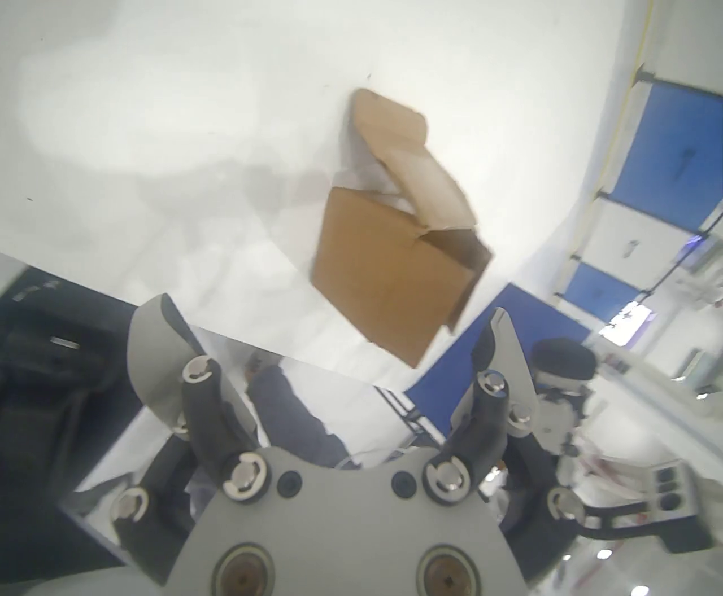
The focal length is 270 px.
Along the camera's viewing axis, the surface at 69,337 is 0.494 meters out.
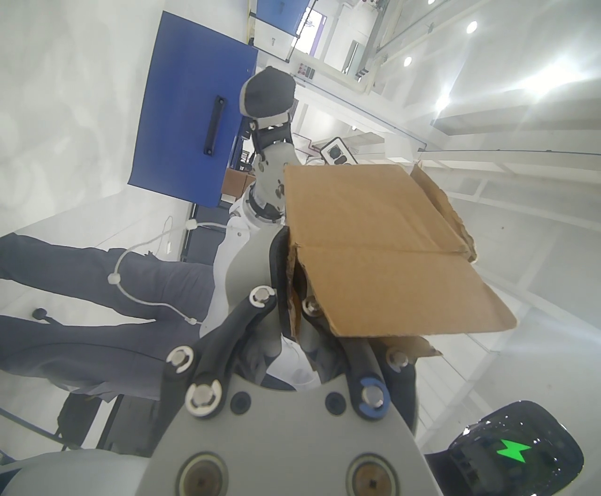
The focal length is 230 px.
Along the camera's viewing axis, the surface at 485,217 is 4.630 meters out.
